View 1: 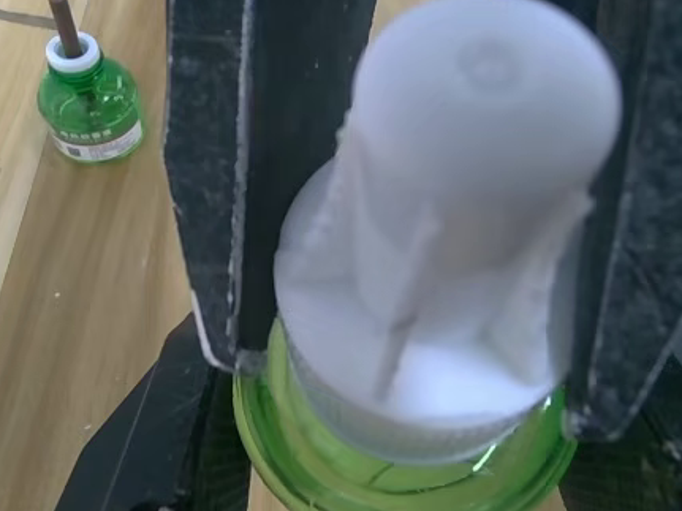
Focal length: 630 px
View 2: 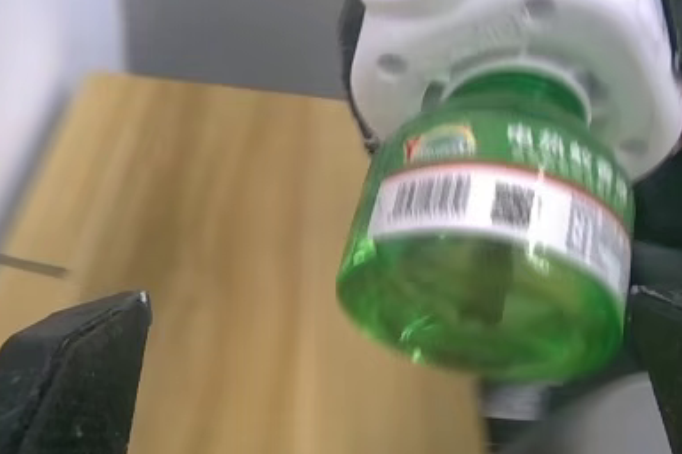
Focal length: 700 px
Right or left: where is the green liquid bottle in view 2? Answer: right
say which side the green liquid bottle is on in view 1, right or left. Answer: left
